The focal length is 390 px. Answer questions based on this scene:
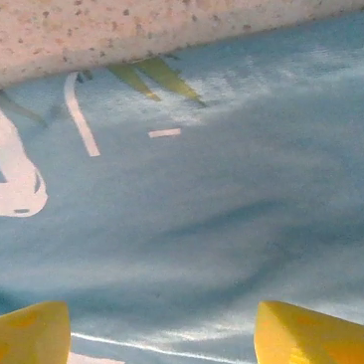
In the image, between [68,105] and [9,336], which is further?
[68,105]

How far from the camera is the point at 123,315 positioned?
0.645 feet

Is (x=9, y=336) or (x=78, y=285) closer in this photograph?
(x=9, y=336)

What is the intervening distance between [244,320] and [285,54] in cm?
11.1

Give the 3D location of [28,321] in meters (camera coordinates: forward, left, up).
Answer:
(0.077, 0.031, -0.028)

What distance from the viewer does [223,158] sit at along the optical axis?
0.141m

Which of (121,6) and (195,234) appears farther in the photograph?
(195,234)

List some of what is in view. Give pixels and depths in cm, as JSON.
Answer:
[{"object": "white letters", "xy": [20, 166], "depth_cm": 17.8}]

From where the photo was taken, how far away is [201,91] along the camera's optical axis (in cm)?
13.3

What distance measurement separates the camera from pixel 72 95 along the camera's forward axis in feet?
0.496

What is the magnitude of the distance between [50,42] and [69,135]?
0.038m

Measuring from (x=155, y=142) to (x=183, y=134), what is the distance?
0.040ft

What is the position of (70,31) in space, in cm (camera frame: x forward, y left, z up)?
(13.9, 4.1, 5.5)

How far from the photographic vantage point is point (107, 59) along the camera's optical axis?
0.140m

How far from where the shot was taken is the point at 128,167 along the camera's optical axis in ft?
0.515

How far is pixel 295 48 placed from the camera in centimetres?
11.7

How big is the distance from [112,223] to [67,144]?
0.040 m

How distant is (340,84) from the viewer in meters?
0.117
